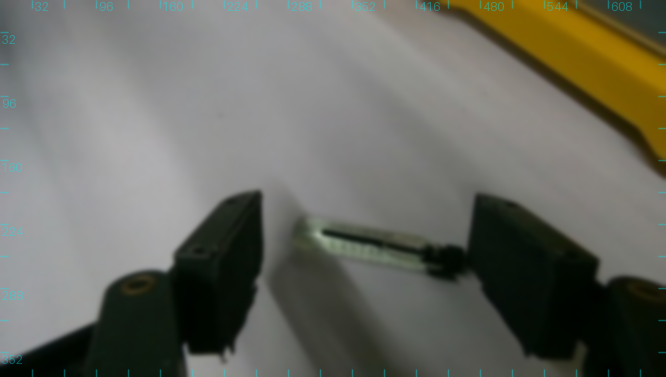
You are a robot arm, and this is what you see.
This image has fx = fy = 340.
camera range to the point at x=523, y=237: 7.0 cm
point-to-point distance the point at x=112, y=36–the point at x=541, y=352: 22.0 cm
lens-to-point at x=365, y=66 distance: 14.5 cm
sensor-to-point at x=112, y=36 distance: 17.6 cm
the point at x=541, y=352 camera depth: 6.6 cm
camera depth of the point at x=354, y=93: 14.0 cm
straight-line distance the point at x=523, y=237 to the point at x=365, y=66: 10.1 cm
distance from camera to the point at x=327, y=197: 12.3 cm
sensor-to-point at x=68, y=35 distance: 18.2 cm
